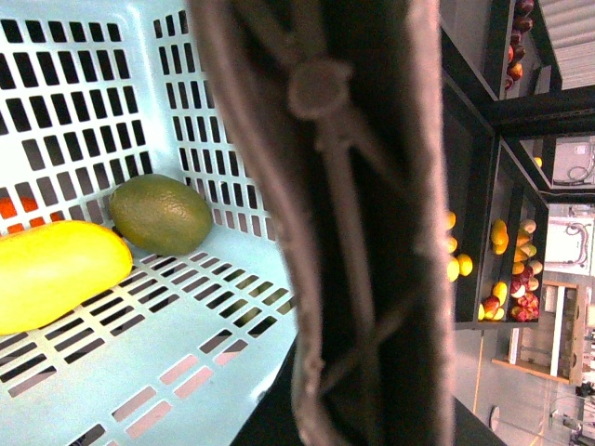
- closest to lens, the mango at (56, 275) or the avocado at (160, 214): The mango
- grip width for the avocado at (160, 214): 7.5 cm
